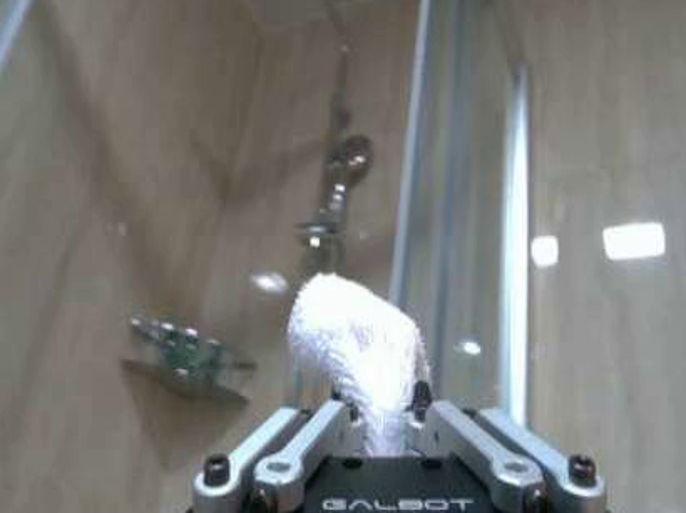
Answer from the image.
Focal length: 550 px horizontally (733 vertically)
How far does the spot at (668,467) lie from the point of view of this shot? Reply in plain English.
Approximately 2.9 feet.
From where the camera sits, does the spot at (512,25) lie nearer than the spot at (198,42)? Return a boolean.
true
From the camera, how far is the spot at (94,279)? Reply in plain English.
4.0 feet or so.
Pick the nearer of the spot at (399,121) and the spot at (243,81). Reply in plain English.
The spot at (399,121) is nearer.
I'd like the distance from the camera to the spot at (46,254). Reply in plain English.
Looks like 3.7 feet.
